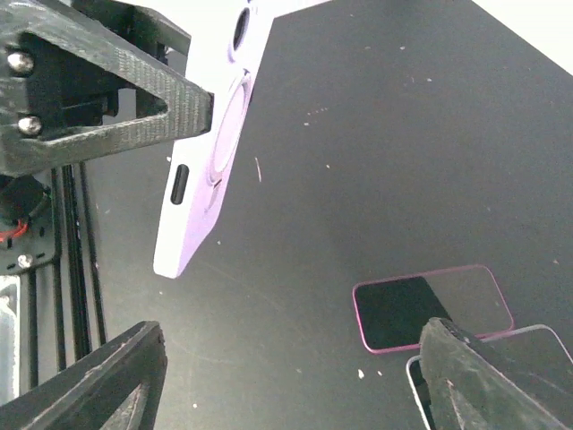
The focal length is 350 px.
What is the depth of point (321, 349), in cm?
34.8
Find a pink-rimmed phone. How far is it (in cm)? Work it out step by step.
Pixel: (395, 306)
Edge pixels: (357, 320), (502, 296)
Apparent size = sqrt((502 - 357)^2 + (320 - 296)^2) = 147 px
Actual size: about 14.8 cm
Distance = focal length * actual size / apparent size = 350 * 14.8 / 147 = 35.2 cm
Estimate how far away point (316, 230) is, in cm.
41.6
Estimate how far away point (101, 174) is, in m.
0.492
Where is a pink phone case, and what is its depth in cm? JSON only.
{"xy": [464, 268], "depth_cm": 37.1}
